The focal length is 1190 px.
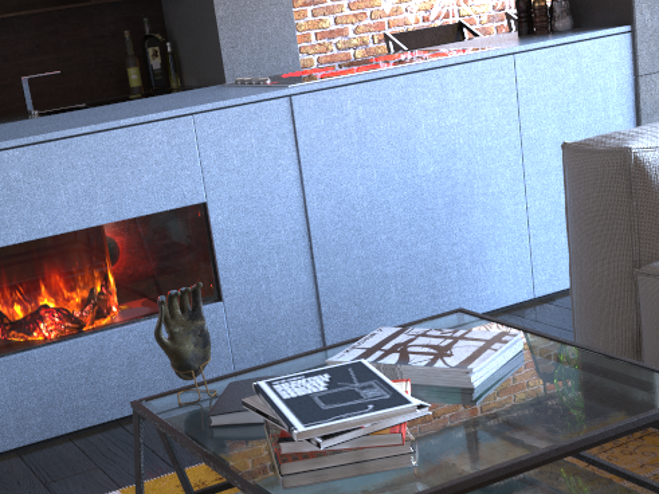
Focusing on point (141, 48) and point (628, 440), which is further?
point (141, 48)

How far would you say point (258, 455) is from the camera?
1905mm

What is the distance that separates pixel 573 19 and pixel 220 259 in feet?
5.48

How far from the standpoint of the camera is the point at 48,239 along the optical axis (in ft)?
10.6

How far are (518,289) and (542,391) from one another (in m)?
1.98

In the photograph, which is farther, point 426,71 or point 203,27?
point 203,27

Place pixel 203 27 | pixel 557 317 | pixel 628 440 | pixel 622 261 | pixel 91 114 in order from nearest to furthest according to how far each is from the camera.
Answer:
pixel 628 440 < pixel 622 261 < pixel 91 114 < pixel 557 317 < pixel 203 27

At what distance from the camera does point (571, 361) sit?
215cm

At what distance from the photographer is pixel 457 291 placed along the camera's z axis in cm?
387

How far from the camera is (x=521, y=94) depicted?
12.7ft

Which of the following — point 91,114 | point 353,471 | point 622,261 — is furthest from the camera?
point 91,114

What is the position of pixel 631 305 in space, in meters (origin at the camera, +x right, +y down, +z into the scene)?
(0.75, 0.15, 2.97)

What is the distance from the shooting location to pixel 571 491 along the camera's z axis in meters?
2.11

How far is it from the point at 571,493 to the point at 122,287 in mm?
1640

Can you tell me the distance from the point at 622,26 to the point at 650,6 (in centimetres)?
11

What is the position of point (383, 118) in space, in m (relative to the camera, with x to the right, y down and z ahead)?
(0.16, -0.38, 3.66)

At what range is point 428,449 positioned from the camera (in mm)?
1840

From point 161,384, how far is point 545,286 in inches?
54.5

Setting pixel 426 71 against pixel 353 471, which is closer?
pixel 353 471

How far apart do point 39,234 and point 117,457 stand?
64 cm

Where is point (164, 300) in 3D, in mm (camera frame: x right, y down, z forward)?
(-298, 96, 2143)

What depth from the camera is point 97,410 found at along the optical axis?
131 inches

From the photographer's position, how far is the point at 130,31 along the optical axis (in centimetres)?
634
